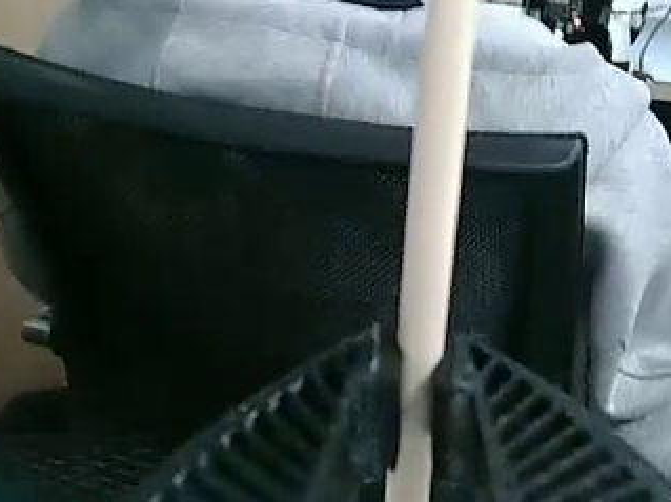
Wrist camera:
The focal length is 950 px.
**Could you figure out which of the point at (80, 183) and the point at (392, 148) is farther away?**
Seen from the camera, of the point at (80, 183) and the point at (392, 148) the further one is the point at (80, 183).

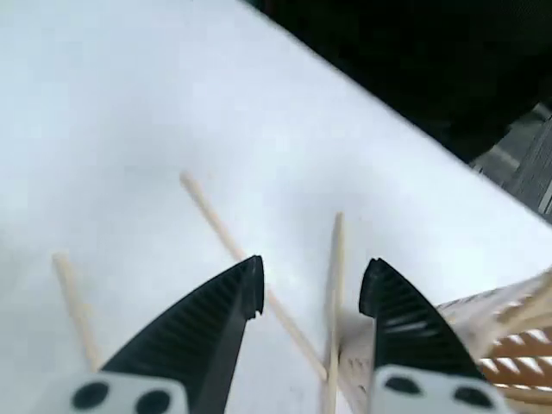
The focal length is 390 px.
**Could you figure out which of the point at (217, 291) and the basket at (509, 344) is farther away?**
Seen from the camera, of the point at (217, 291) and the basket at (509, 344) the further one is the basket at (509, 344).

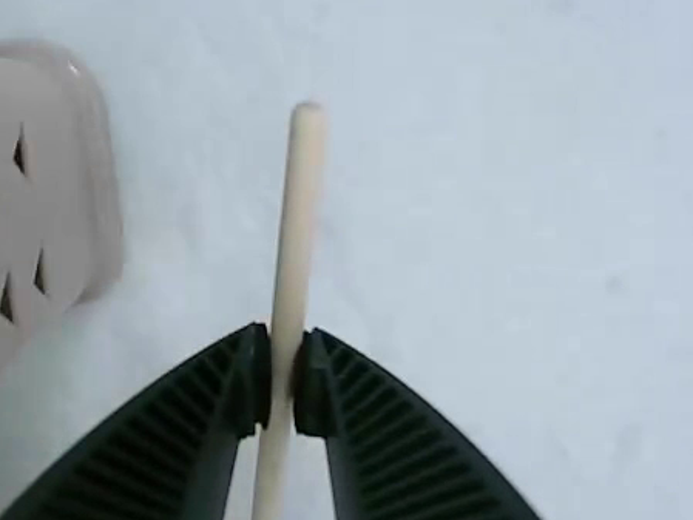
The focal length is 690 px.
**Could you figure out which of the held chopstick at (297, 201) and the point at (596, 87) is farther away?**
Seen from the camera, of the held chopstick at (297, 201) and the point at (596, 87) the further one is the point at (596, 87).

